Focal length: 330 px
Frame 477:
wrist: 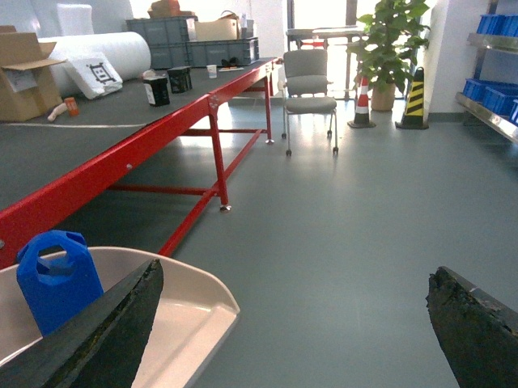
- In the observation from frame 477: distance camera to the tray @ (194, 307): 28.2 centimetres
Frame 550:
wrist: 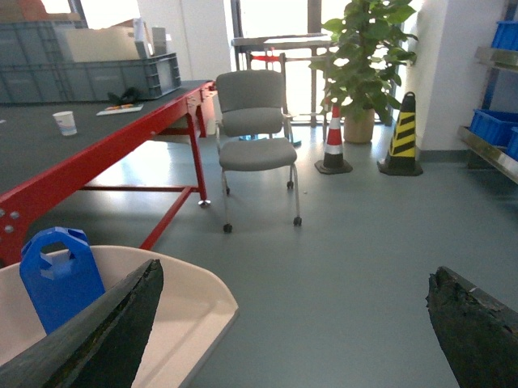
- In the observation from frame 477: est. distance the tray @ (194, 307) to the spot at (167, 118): 129.7 centimetres
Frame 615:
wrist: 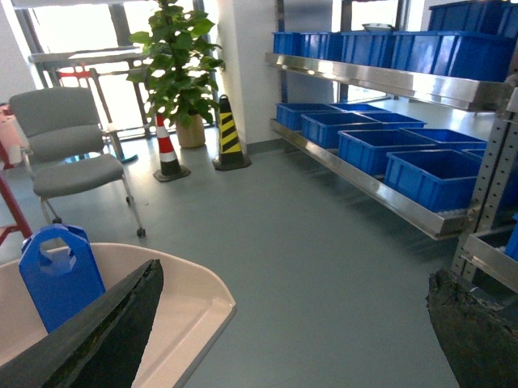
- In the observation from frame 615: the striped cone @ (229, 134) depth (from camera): 292.2 centimetres
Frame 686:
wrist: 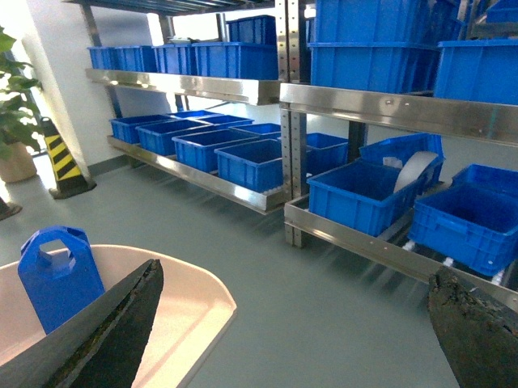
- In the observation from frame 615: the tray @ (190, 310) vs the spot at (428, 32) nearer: the tray @ (190, 310)
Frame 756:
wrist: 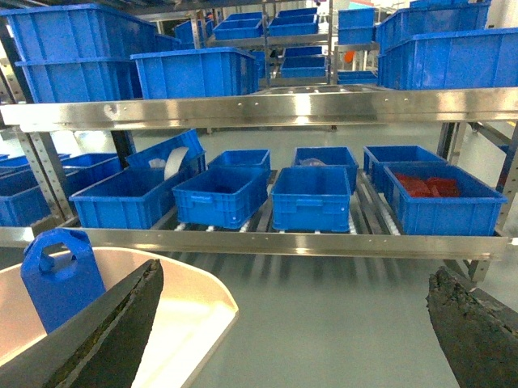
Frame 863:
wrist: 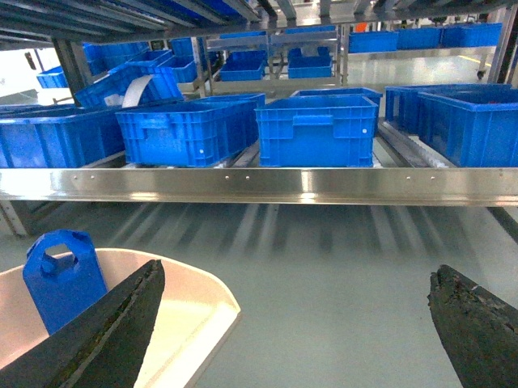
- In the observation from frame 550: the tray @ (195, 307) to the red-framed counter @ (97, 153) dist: 111.4 centimetres
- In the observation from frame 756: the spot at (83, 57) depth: 111.4 centimetres
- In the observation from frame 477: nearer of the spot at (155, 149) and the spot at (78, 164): the spot at (78, 164)
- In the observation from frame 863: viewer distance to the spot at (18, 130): 94.1 centimetres
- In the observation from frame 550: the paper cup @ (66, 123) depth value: 133.7 centimetres
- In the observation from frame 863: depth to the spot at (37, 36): 139.0 centimetres
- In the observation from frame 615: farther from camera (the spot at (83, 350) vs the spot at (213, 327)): the spot at (213, 327)
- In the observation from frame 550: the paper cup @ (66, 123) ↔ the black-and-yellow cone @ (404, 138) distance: 237.9 centimetres
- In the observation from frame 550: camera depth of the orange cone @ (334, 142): 272.4 centimetres
